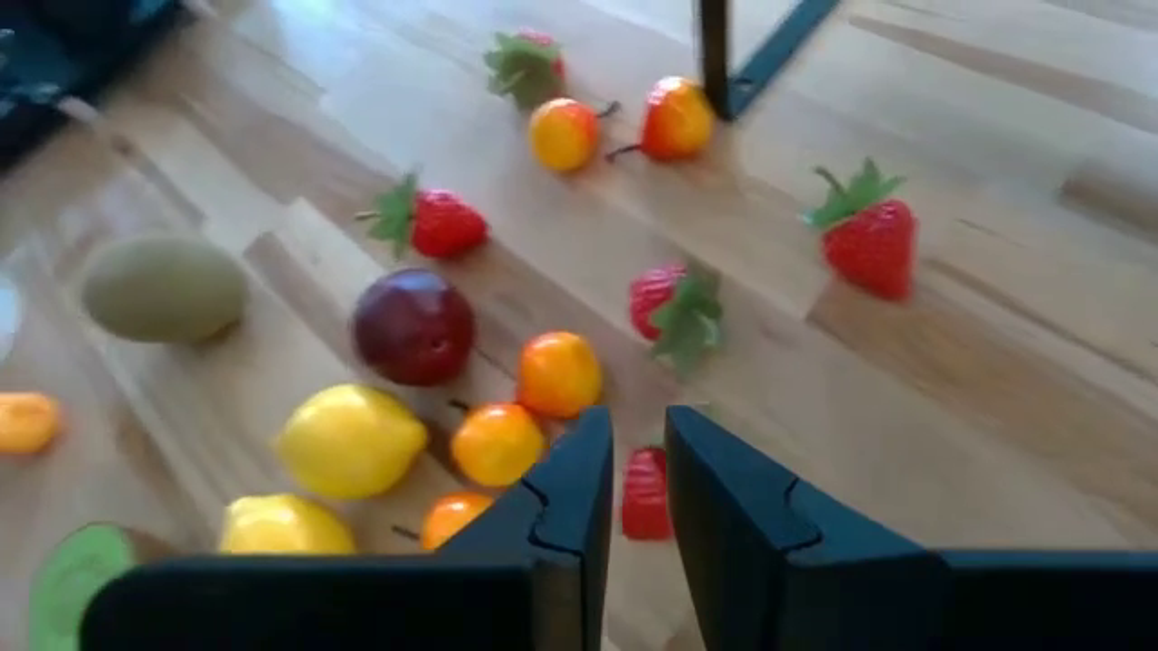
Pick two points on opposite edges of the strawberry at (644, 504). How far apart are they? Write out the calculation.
Physical size ~ 2.9 cm
Edges: (639, 448), (648, 540)
Size in pixels = sqrt((648 - 639)**2 + (540 - 448)**2) = 92 px
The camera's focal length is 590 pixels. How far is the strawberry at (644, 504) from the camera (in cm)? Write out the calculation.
Depth = focal length * physical size / size in pixels = 590 * 2.9 / 92 = 18.6 cm
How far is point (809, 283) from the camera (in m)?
0.226
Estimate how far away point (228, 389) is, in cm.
27.6
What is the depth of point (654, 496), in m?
0.185
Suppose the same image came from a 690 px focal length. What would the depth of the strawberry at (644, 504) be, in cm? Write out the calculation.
Depth = focal length * physical size / size in pixels = 690 * 2.9 / 92 = 21.8 cm
